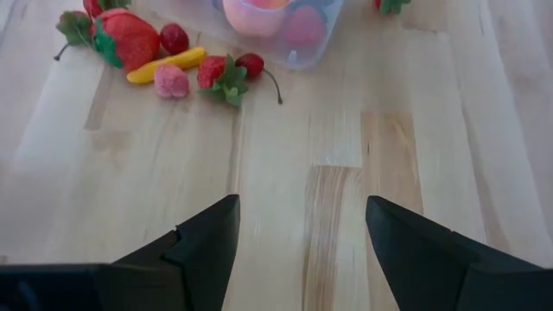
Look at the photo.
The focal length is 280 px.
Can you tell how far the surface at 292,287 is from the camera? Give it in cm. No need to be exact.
19 centimetres
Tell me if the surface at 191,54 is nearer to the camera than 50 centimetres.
yes
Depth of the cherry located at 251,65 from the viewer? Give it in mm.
223 millimetres
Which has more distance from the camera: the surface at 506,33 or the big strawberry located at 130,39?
the surface at 506,33
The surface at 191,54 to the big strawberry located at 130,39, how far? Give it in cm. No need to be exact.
5 centimetres
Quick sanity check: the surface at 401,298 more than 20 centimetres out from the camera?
no
